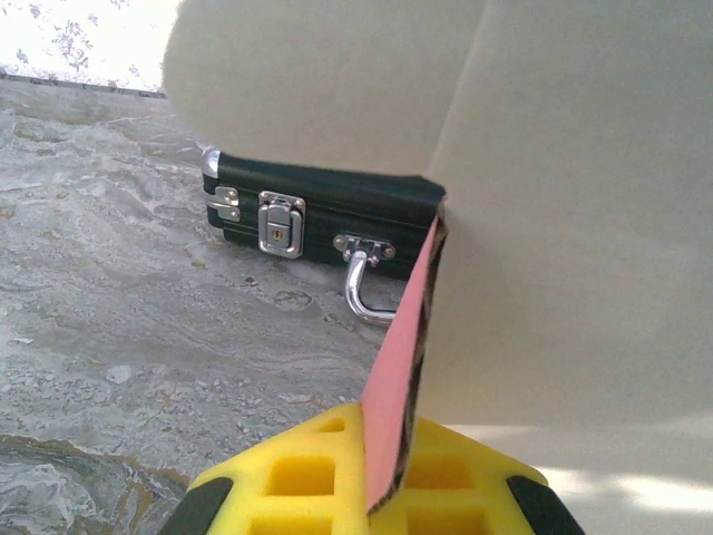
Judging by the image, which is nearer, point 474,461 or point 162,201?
point 474,461

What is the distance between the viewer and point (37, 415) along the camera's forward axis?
0.598 feet

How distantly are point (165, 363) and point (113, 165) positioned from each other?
210 millimetres

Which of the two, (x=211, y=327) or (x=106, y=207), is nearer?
(x=211, y=327)

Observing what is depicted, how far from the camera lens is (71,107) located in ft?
1.360

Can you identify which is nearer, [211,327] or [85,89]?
[211,327]

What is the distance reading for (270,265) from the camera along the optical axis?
0.272m

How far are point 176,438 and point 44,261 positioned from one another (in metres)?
0.149

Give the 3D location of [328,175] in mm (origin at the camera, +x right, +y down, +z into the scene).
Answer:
(-19, -51, 240)

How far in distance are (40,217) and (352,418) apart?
0.964 ft

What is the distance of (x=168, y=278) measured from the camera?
0.833ft

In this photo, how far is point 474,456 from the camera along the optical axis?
6.9 cm

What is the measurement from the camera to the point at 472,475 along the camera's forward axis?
6.5 centimetres

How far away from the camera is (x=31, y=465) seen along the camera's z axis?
167 mm

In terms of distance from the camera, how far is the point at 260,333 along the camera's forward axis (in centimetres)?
23.0

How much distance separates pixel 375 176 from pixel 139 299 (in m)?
0.146

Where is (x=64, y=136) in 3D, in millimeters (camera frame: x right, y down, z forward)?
(-254, -112, 368)
